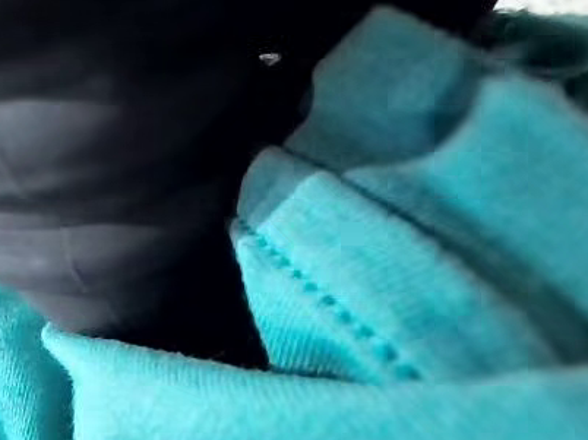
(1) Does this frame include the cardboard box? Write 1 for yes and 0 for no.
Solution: 0
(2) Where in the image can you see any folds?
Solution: x=394, y=402
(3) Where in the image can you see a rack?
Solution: The camera can't see the rack from here.
